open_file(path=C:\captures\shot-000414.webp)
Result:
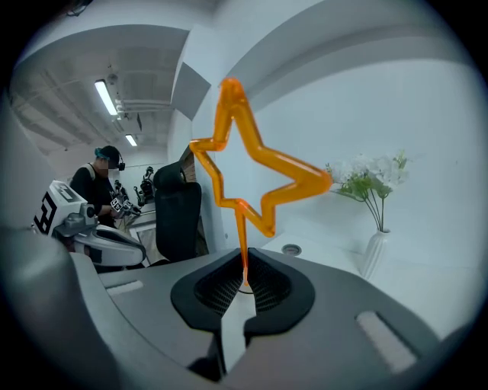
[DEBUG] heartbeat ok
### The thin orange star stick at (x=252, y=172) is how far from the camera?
574 millimetres

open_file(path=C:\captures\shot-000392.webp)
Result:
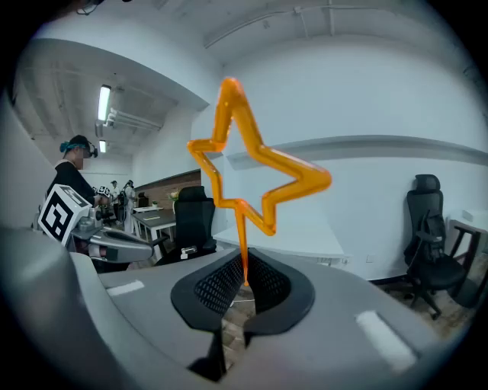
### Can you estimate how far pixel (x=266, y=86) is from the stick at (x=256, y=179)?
1037 millimetres

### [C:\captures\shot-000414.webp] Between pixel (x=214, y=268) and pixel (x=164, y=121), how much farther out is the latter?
2849 millimetres

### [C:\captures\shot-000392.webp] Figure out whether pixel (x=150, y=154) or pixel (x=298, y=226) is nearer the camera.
pixel (x=298, y=226)

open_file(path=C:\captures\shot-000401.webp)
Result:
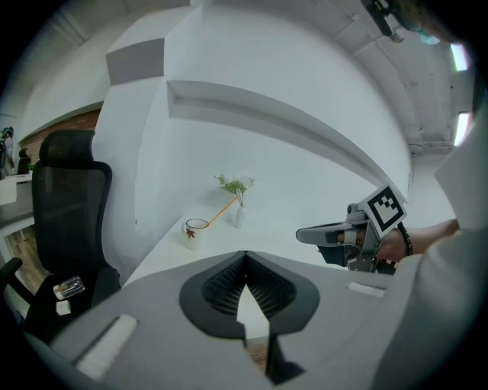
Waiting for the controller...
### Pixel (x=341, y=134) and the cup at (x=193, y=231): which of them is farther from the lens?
pixel (x=341, y=134)

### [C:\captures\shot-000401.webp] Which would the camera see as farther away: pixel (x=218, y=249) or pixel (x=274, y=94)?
pixel (x=274, y=94)

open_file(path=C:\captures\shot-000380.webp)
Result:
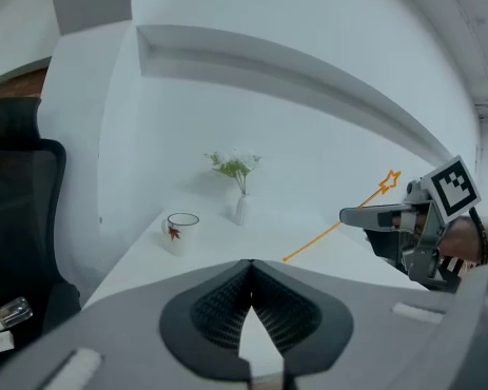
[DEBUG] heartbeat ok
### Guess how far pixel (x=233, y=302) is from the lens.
84 millimetres

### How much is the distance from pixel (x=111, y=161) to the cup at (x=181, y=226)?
403 millimetres

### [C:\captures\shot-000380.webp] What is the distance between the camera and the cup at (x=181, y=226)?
346 millimetres

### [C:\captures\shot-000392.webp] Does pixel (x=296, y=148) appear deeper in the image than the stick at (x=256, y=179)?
no

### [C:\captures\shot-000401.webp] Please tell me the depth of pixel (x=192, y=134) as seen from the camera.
580 millimetres

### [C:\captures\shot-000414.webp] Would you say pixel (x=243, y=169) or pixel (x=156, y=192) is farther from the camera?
pixel (x=156, y=192)

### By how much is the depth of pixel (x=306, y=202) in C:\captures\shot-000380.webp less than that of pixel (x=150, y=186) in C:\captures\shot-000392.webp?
2277 millimetres

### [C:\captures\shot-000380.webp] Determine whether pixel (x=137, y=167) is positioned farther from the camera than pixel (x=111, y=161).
yes

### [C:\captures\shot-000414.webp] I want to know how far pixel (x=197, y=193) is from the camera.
549 millimetres

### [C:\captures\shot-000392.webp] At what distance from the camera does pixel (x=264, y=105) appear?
990 millimetres

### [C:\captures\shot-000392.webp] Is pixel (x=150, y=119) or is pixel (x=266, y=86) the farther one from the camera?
pixel (x=150, y=119)

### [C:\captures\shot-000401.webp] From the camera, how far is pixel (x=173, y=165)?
588 millimetres

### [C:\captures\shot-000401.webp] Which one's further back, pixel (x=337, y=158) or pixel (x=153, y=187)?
pixel (x=337, y=158)

